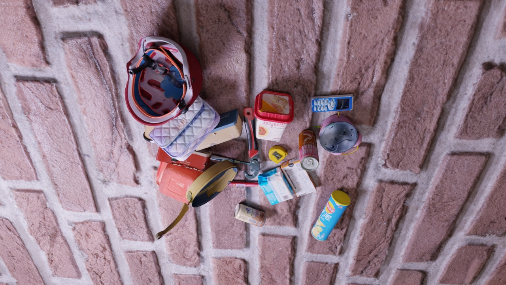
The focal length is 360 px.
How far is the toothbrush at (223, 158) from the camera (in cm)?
125.5
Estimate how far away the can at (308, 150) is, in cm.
112.4
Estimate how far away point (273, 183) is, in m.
1.247
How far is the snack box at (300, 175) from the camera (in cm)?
127.3
